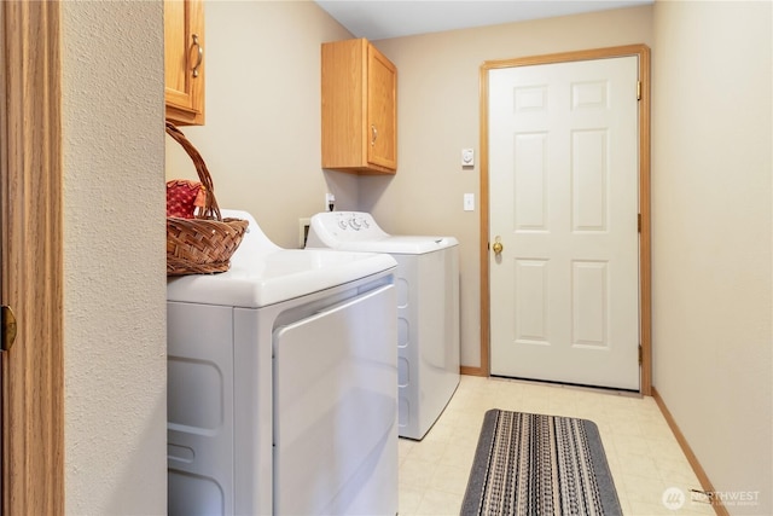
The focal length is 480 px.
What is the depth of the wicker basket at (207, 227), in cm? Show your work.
Edges: (167, 120), (168, 277)
True size ≈ 31.7 cm
Size in pixels = √((168 - 167)² + (277 - 120)²) = 157 px
Distance from the camera = focal length × true size / size in pixels = 480 × 31.7 / 157 = 96.9 cm
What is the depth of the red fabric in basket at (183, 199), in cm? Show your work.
Edges: (166, 199), (205, 199)
True size ≈ 10.4 cm
Size in pixels = 205 - 166 = 39 px
Distance from the camera = focal length × true size / size in pixels = 480 × 10.4 / 39 = 128.0 cm
